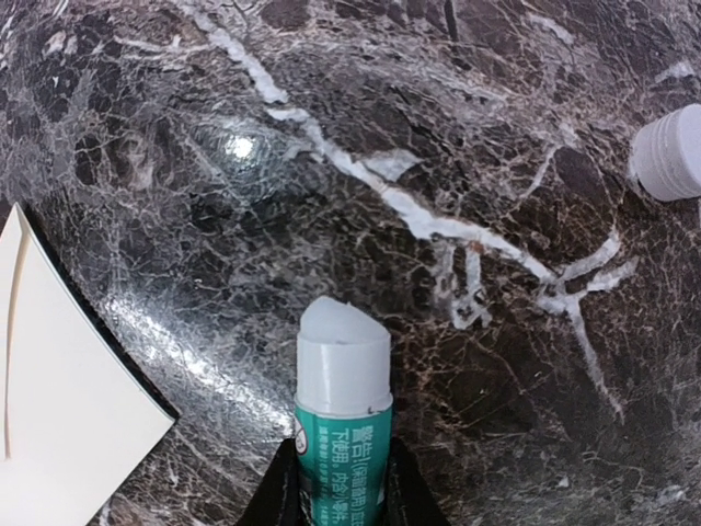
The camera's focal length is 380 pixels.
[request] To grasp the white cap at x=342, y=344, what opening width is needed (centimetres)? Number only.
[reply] 2.0
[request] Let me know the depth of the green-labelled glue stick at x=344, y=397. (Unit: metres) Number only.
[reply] 0.075
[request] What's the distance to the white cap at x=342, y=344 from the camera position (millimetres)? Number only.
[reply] 76
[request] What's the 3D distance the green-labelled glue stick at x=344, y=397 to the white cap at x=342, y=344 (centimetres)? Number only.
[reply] 1.1
